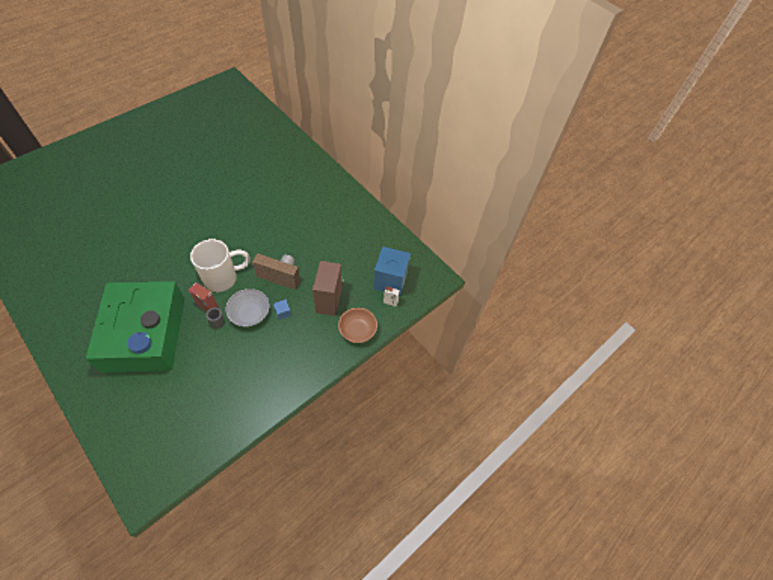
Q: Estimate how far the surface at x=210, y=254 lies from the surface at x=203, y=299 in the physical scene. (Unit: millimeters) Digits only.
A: 131
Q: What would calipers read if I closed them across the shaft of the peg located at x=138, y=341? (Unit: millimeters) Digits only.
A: 40
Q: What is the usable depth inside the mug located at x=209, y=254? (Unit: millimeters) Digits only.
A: 88
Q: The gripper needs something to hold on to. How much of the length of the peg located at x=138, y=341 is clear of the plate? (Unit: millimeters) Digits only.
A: 14
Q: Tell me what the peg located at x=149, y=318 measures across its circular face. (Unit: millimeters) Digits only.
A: 35
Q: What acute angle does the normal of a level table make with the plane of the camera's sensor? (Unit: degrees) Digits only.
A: 59
